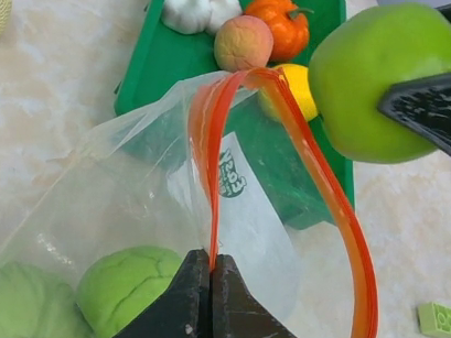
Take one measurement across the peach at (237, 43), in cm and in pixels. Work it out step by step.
Real span ~ 6.2 cm
Edge pixels: (214, 43), (272, 43)
Span in the image = 272 - 214 = 58 px
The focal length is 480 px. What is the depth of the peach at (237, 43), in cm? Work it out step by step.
Distance from the camera = focal length * real span / span in the image = 480 * 6.2 / 58 = 51.3 cm
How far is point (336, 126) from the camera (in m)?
0.22
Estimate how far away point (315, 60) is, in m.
0.23
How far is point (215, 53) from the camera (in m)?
0.52
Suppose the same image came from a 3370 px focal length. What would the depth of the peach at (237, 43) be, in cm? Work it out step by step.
Distance from the camera = focal length * real span / span in the image = 3370 * 6.2 / 58 = 360.2 cm
